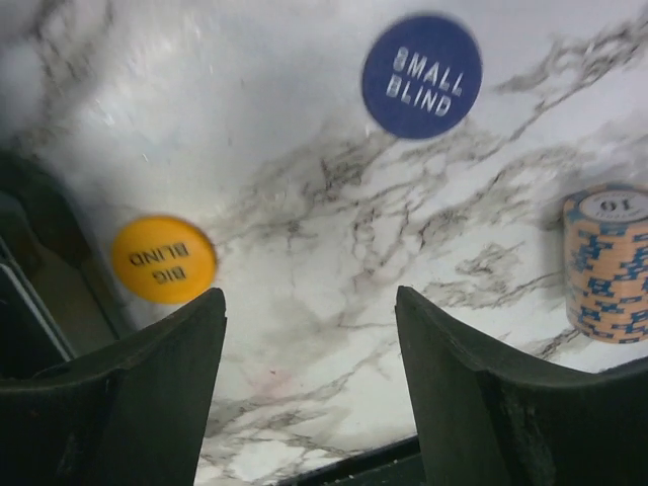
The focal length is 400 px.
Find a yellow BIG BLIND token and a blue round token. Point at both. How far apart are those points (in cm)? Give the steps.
Yellow BIG BLIND token: at (163, 257), depth ≈ 19.1 cm
Blue round token: at (421, 75), depth ≈ 15.8 cm
Offset in the image plane ≈ 13.8 cm
Depth offset = 19.1 - 15.8 = 3.3 cm
Distance = √(offset in the image plane² + depth offset²) = √(13.8² + 3.3²) = 14.2 cm
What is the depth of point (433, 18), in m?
0.148
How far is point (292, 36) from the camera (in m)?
0.149
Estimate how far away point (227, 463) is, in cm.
28.4
